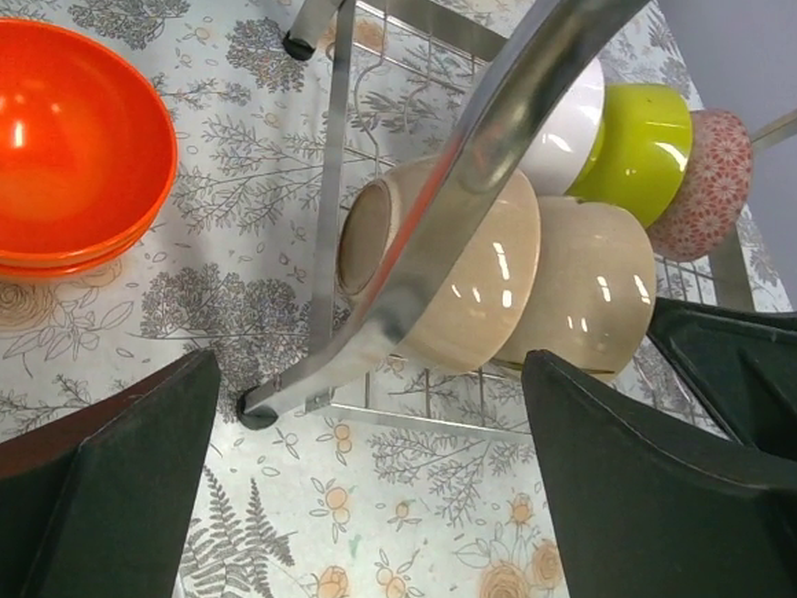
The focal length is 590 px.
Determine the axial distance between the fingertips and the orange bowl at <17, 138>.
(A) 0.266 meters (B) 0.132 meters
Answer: B
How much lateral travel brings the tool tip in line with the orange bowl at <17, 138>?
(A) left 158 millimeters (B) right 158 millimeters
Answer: A
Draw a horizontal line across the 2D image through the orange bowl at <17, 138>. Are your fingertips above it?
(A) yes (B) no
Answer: B
